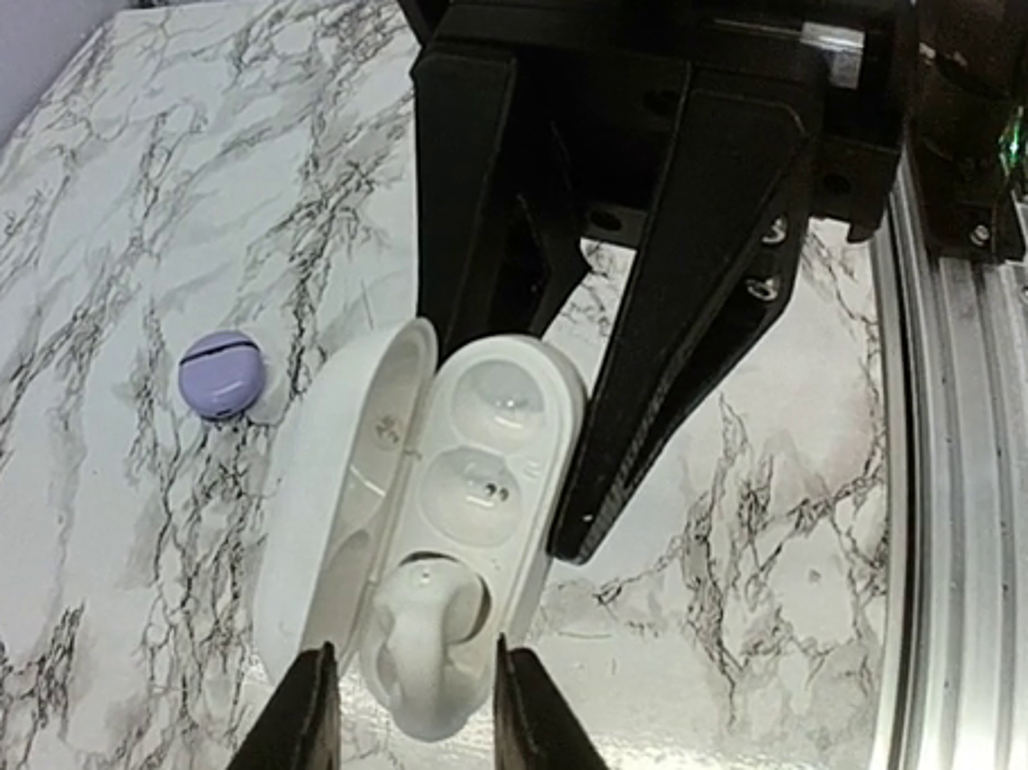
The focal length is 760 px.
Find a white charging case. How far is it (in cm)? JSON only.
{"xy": [412, 461], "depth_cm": 11.5}
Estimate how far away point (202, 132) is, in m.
0.574
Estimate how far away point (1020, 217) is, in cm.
36.8
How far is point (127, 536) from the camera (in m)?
0.371
